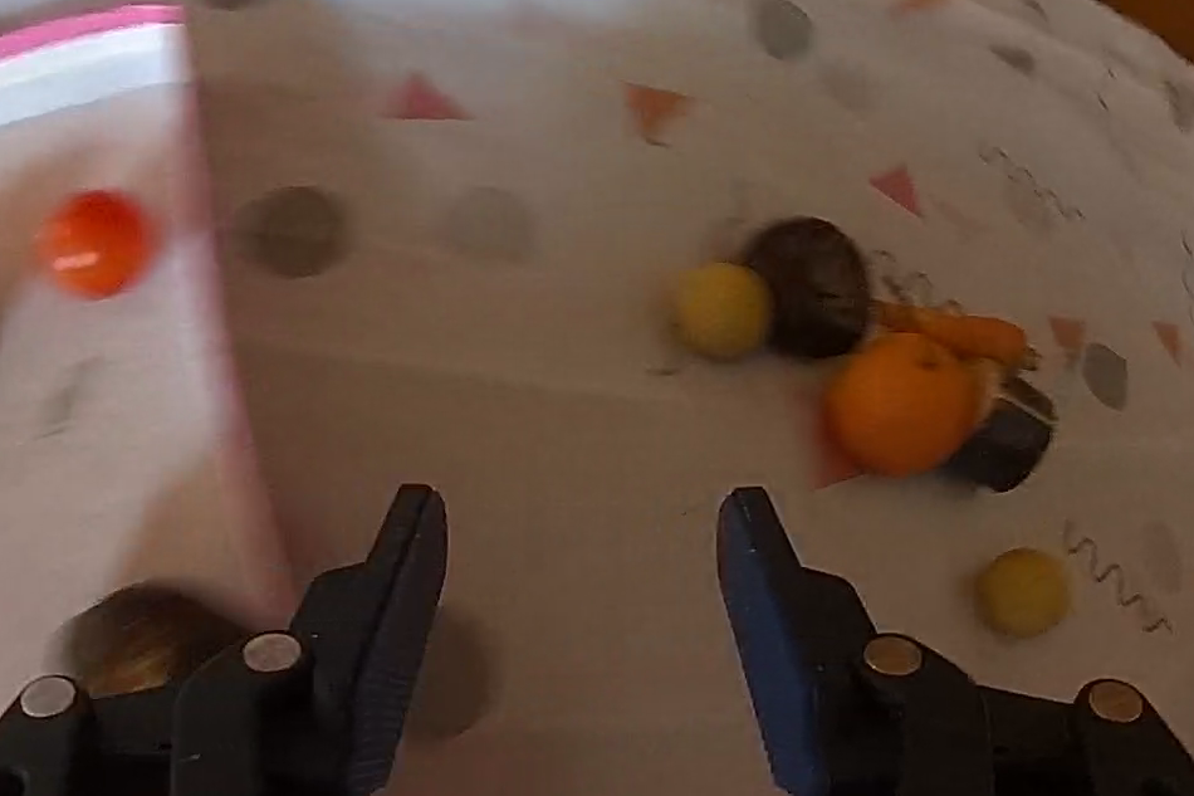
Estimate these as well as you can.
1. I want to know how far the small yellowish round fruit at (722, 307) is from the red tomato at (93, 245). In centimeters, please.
16.6
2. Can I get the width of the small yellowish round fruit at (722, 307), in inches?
1.1
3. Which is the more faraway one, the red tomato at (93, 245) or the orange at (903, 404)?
orange
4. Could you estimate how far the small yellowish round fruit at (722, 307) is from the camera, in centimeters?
21.0
